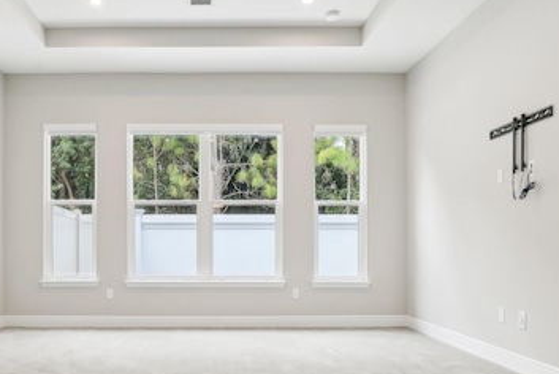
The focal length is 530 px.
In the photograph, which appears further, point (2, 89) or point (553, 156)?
point (2, 89)

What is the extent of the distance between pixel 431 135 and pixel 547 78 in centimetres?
186

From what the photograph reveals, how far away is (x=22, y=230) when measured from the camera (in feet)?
18.9

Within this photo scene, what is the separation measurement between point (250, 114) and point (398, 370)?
3.39 metres

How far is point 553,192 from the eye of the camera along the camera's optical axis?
3.88 meters

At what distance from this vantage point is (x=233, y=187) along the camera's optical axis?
20.7 ft

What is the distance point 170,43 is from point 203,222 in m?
2.02

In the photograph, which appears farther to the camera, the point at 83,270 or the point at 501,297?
the point at 83,270

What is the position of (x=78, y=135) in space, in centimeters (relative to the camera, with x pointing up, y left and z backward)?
(61, 237, -609)

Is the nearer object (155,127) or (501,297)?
(501,297)

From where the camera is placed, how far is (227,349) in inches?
183

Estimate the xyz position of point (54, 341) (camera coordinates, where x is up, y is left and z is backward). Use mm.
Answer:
(-1491, 2179, -4806)

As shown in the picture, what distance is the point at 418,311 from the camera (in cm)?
598

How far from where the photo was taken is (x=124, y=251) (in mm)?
5918

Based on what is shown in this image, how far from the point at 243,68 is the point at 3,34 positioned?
8.26 ft

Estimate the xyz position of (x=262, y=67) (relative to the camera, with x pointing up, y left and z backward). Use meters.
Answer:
(1.31, 0.22, -6.11)

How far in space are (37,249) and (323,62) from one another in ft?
12.6

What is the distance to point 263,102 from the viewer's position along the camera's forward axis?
633cm

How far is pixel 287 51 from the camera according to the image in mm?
5667

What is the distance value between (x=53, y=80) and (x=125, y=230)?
1935mm

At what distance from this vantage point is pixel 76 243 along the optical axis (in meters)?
5.96
